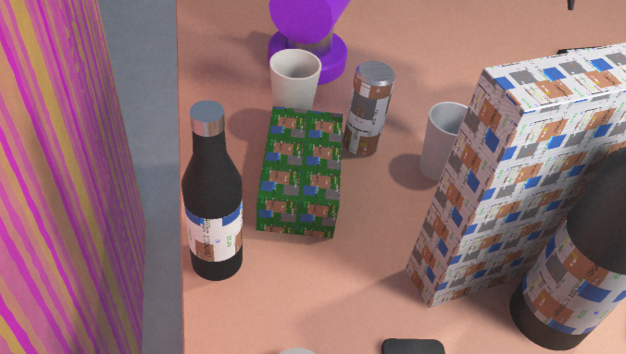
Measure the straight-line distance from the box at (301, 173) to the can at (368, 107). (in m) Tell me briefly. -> About 0.134 metres, straight-line.
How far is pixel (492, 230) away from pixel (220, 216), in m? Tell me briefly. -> About 0.271 metres apart.
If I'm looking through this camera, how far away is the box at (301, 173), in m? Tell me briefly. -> Close to 0.668 metres.
